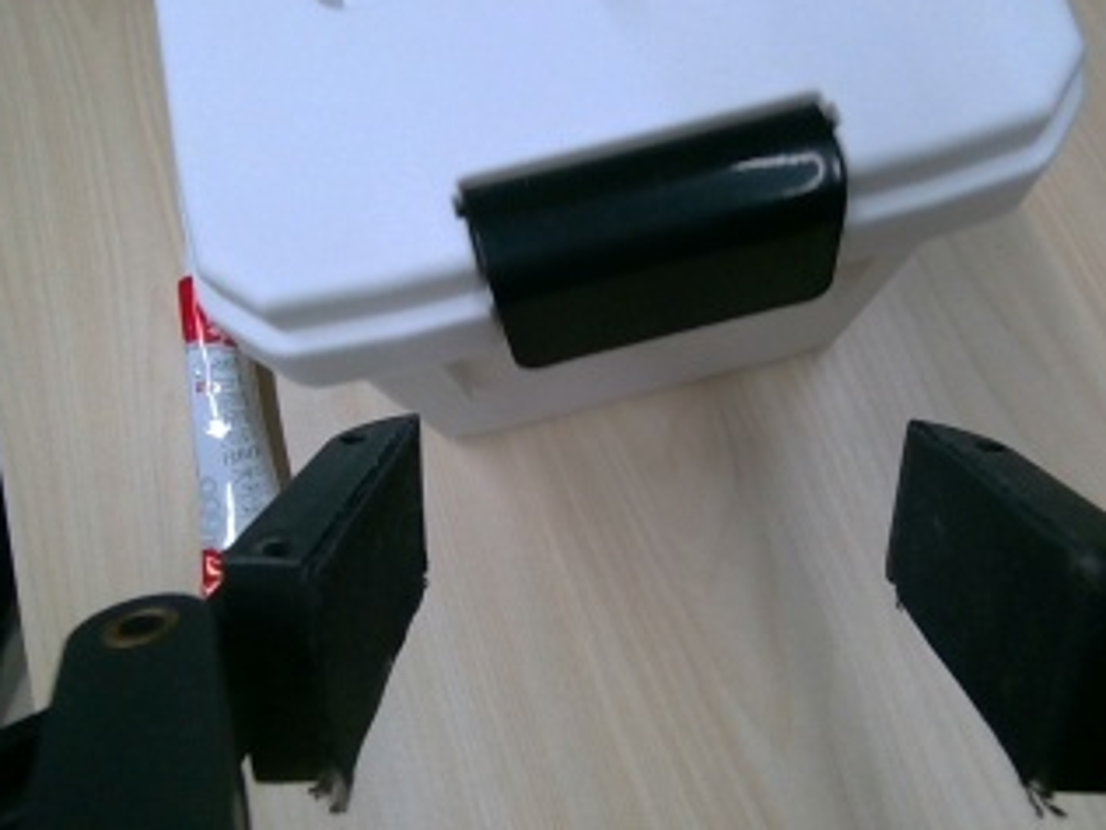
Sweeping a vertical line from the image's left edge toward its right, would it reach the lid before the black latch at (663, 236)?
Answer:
yes
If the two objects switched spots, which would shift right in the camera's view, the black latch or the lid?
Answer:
the lid
